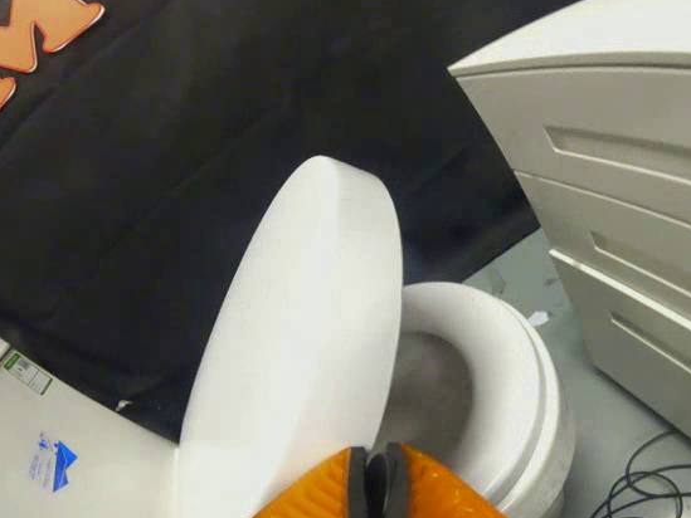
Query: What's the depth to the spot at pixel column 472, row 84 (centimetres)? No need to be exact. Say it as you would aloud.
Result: thirty centimetres
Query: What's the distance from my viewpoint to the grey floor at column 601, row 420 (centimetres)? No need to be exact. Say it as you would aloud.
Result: forty-eight centimetres
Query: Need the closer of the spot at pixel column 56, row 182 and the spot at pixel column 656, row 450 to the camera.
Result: the spot at pixel column 656, row 450
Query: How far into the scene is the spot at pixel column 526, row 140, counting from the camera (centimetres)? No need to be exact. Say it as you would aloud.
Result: thirty centimetres
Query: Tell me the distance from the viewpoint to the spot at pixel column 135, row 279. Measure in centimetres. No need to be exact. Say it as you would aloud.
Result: one hundred seven centimetres
